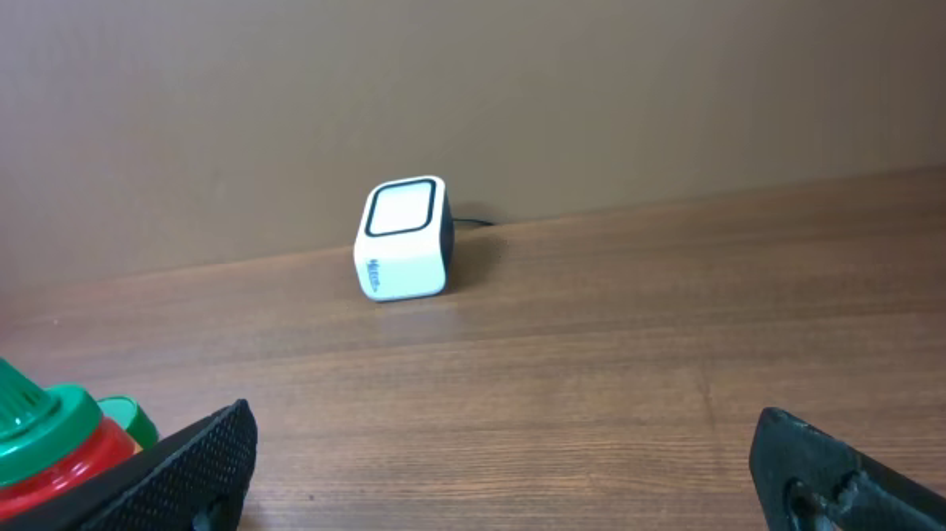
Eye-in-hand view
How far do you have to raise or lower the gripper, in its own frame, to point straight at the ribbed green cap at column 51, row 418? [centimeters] You'd move 11.4 cm down.
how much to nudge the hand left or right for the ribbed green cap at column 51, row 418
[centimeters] 22.5 cm left, more or less.
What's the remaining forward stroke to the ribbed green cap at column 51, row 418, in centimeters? About 12.1 cm, forward only.
